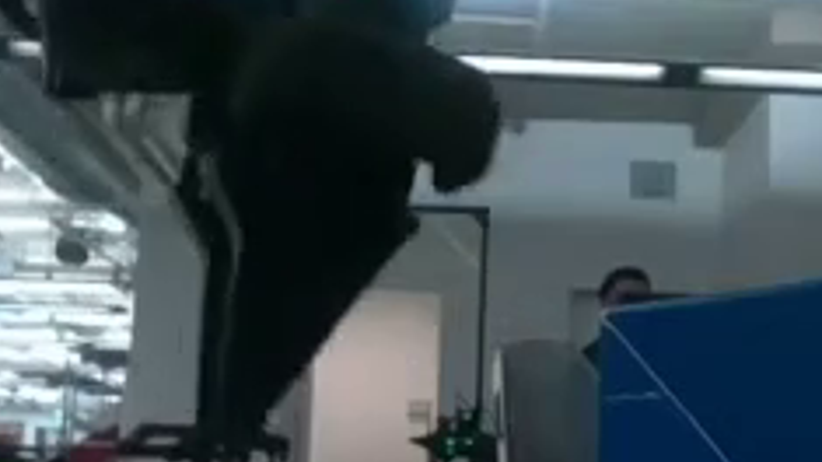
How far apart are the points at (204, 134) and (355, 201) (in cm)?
11.6
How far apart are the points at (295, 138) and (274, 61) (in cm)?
5.1
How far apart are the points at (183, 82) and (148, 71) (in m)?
0.02
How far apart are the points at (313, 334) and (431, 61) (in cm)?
9.0
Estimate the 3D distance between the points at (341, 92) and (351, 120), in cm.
0.7
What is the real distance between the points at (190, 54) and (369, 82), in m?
0.08
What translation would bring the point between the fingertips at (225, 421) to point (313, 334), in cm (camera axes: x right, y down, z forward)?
2.9, -2.6, -2.0
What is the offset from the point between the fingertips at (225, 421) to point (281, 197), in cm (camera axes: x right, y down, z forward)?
2.2, -6.3, -3.1
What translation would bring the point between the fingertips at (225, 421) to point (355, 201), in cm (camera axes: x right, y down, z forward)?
4.3, -6.1, -3.9
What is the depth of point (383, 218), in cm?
31.0
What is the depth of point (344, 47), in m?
0.26
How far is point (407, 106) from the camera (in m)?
0.27
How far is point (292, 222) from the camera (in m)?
0.32
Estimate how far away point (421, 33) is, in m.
0.35
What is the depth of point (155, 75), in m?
0.34
